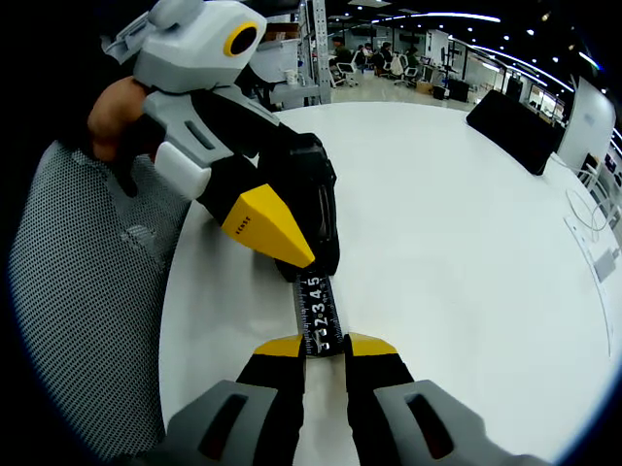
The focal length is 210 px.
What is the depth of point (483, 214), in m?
0.174
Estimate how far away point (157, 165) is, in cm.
7.7
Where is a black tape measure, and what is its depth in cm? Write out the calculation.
Pixel: (314, 300)
Edge pixels: (300, 317), (336, 308)
Apparent size = sqrt((336 - 300)^2 + (317 - 308)^2) = 37 px
Real size: about 2.3 cm
Depth = focal length * real size / apparent size = 210 * 2.3 / 37 = 13.1 cm
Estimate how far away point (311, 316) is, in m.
0.120
